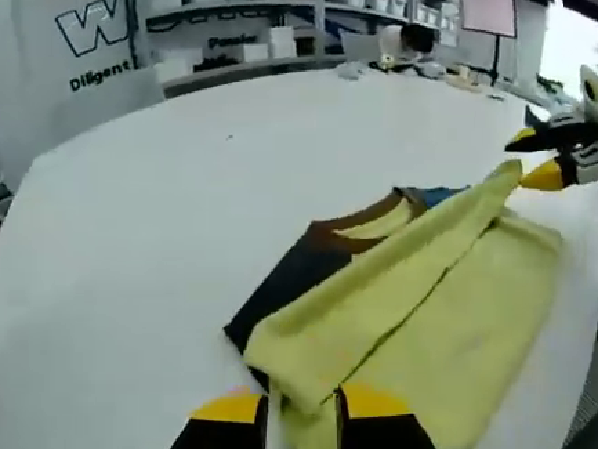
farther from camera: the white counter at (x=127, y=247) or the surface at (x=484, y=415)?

white counter at (x=127, y=247)

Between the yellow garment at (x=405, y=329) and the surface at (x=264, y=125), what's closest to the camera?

yellow garment at (x=405, y=329)

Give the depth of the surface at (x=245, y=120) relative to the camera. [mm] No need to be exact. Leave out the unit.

574

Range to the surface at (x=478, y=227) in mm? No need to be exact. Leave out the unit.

263

